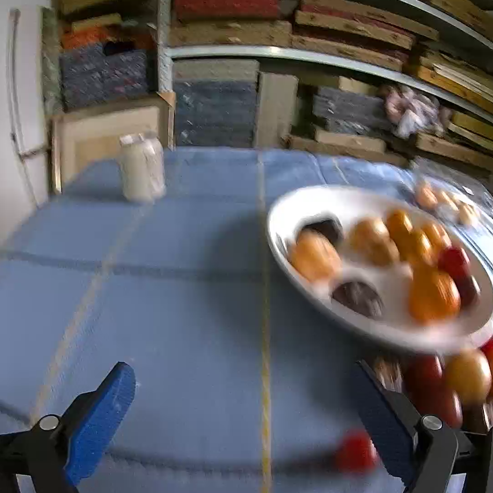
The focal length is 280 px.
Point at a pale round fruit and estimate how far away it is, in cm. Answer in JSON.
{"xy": [315, 259], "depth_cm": 22.1}
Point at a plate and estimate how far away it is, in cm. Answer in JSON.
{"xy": [467, 331], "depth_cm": 19.0}
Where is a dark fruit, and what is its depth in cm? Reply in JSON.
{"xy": [355, 296], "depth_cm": 19.7}
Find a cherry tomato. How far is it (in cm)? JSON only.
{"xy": [355, 454], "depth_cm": 12.6}
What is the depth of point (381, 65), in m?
0.86
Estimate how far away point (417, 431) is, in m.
0.06
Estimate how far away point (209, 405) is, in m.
0.17
